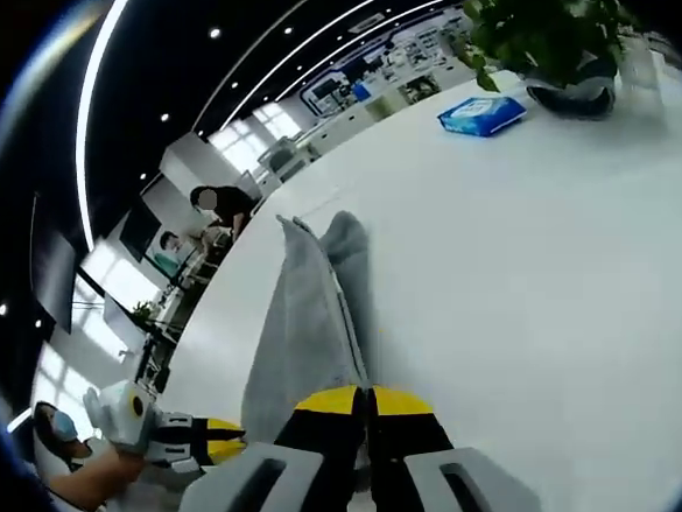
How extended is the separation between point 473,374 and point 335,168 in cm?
74.1

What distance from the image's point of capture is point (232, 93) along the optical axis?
3707 mm

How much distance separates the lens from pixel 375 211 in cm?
37.8

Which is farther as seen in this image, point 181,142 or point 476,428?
point 181,142

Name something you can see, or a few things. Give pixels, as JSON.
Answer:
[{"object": "towel", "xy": [306, 323]}]

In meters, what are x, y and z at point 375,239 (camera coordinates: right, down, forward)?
(0.046, -0.022, 0.324)

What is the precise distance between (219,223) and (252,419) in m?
2.22

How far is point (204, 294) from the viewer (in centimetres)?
84.3

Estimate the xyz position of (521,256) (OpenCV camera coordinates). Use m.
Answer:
(0.148, -0.002, 0.164)

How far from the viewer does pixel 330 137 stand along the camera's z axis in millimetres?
2463

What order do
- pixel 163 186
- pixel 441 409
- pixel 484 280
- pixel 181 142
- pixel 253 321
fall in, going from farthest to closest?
pixel 163 186 > pixel 181 142 > pixel 253 321 > pixel 484 280 > pixel 441 409

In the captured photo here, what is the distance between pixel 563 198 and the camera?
16.1 cm

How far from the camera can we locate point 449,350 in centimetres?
15.7

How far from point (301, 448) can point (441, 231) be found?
0.24m

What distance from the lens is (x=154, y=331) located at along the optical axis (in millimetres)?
776

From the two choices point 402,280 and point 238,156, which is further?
point 238,156

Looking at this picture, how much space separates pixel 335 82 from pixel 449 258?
5532 millimetres

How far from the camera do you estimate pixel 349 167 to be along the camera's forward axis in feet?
2.21
